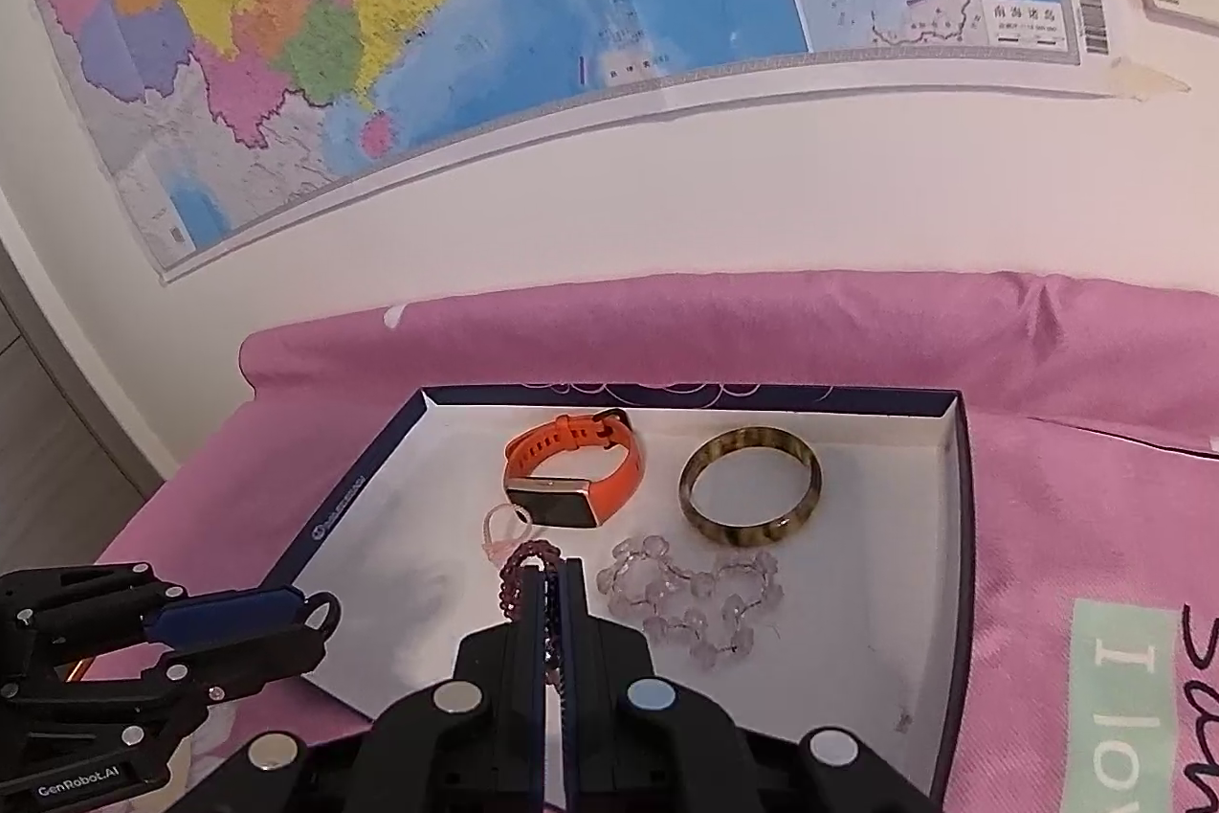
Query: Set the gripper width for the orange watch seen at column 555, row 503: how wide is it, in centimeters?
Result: 6.3
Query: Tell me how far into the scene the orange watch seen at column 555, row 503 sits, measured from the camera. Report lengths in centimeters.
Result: 25.6
